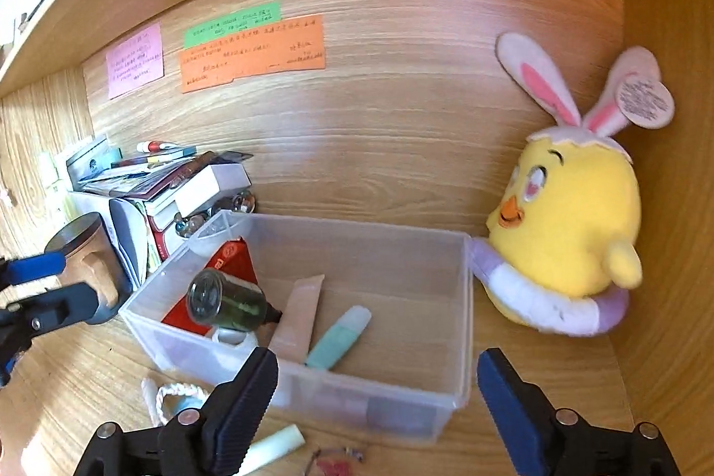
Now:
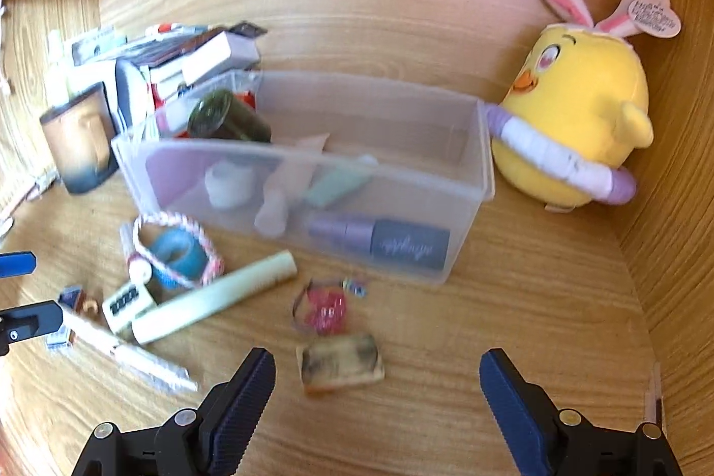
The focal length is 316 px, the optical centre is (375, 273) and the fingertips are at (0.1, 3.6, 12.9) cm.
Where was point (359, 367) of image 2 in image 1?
out of view
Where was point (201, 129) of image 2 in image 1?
[199, 311]
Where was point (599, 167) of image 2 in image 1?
[587, 305]
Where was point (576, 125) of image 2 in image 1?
[564, 264]
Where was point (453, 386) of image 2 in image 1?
out of view
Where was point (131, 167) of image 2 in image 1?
[141, 333]
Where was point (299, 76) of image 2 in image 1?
[290, 219]
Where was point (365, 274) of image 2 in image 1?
[364, 440]
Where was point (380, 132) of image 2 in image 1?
[373, 272]
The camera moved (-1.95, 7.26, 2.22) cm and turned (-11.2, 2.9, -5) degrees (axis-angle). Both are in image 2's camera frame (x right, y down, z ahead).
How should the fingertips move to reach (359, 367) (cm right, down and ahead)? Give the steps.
Same point in image 1: out of view, so can't triangulate
Depth ≈ 14.2 cm
Right of the camera ≈ -0.8 cm
Down from the camera ≈ 4.4 cm
Offset = (right, down, depth) - fingertips = (-0.8, 4.4, 14.2) - (0.1, 3.6, 12.9) = (-0.9, 0.8, 1.3) cm
Would the fingertips close on that exact spot? maybe
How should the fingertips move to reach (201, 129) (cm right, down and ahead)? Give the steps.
Same point in image 1: (199, 311)
Lens distortion: too large to triangulate
Depth ≈ 16.5 cm
Right of the camera ≈ -11.2 cm
Down from the camera ≈ -9.3 cm
Offset = (right, down, depth) - fingertips = (-11.2, -9.3, 16.5) - (0.1, 3.6, 12.9) = (-11.3, -12.9, 3.6) cm
Would the fingertips close on that exact spot? no
